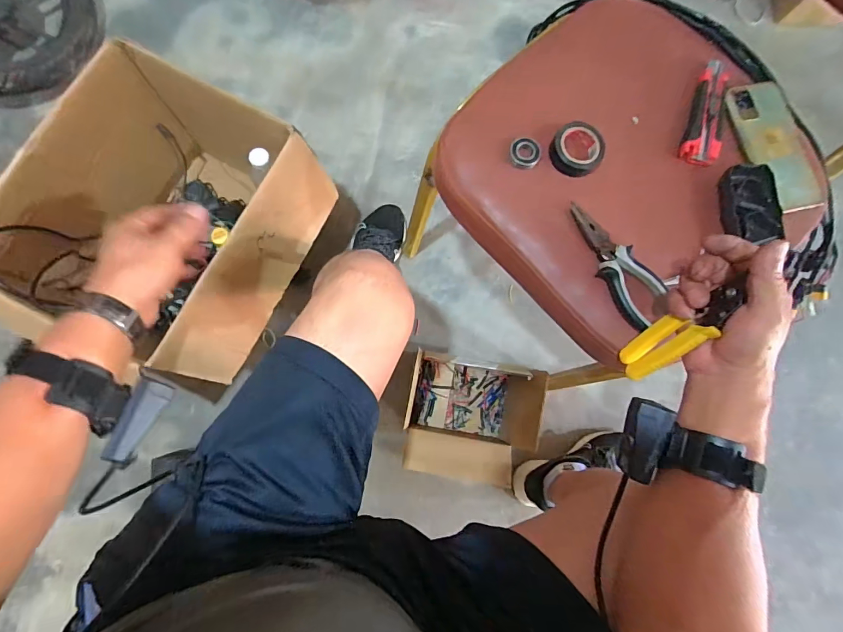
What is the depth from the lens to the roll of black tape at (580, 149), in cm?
45.6
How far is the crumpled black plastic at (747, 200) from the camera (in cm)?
45.9
